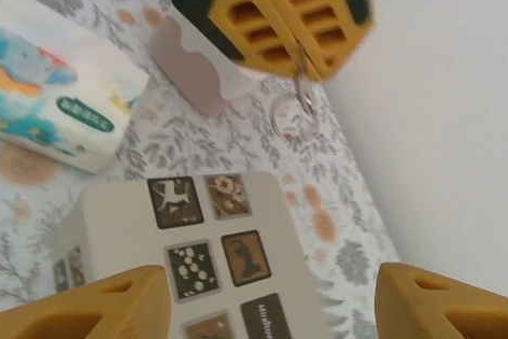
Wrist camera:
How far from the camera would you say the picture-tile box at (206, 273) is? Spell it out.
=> Three hundred millimetres.
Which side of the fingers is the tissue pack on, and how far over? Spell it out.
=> One hundred eighty-four millimetres to the left.
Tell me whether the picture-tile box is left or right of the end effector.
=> Left.
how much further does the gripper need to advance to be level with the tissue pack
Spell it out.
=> Two hundred twenty-two millimetres.
